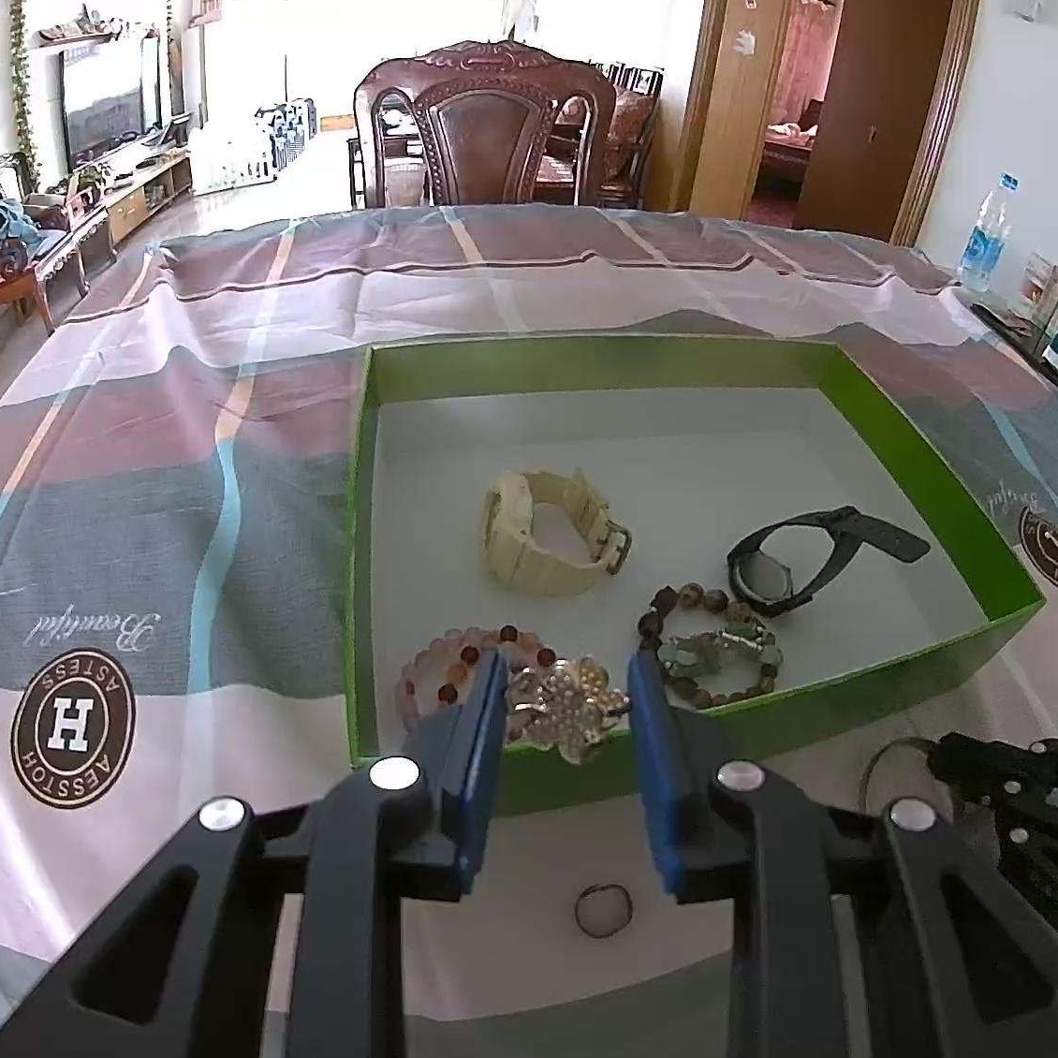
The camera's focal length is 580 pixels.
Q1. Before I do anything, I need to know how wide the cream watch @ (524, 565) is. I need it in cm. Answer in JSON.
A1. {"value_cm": 6.6}

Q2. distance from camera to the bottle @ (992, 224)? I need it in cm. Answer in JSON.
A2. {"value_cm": 69.2}

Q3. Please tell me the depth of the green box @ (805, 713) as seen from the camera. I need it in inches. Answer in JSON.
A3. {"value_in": 6.8}

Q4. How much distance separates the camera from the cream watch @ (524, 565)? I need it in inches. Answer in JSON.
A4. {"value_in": 9.5}

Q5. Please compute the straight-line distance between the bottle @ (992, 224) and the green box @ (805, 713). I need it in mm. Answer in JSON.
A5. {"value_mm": 1019}

